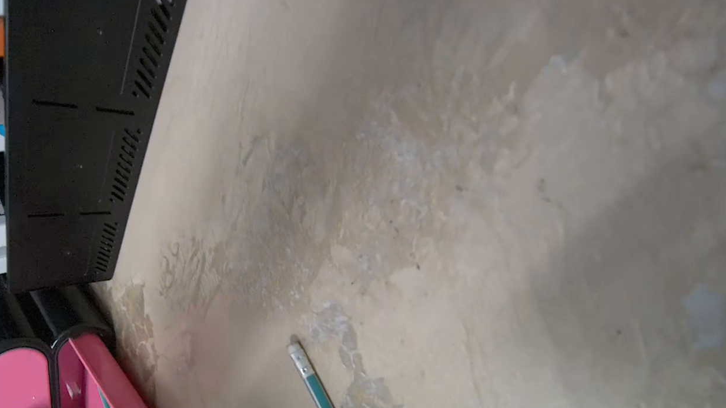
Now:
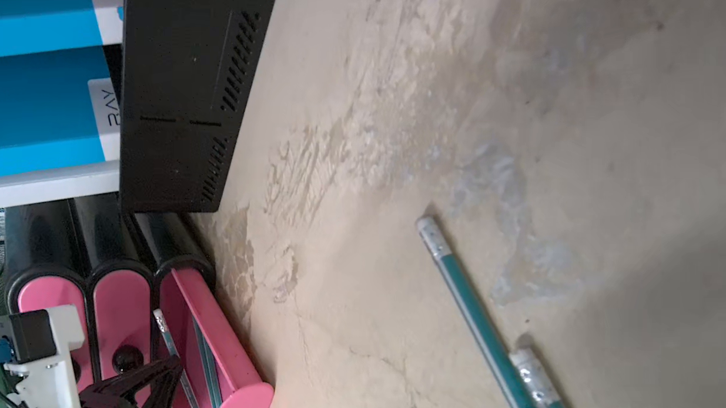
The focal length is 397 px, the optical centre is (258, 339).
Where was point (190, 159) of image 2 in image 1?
[81, 242]
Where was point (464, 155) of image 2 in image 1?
[315, 304]
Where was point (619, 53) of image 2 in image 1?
[400, 274]
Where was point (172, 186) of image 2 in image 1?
[64, 265]
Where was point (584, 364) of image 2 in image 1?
out of view
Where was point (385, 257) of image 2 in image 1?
[267, 362]
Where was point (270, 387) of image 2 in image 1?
out of view
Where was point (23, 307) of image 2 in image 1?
out of view
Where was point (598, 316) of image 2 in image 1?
out of view
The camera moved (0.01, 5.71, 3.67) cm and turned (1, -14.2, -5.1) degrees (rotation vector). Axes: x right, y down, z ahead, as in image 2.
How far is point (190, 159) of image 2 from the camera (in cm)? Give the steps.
Same point in image 1: (81, 242)
Lens distortion: small, but non-square pixels can throw off triangulation
Depth ≈ 31.9 cm
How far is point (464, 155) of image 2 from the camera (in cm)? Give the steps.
Same point in image 1: (315, 304)
Lens distortion: small, but non-square pixels can throw off triangulation
Depth ≈ 15.1 cm
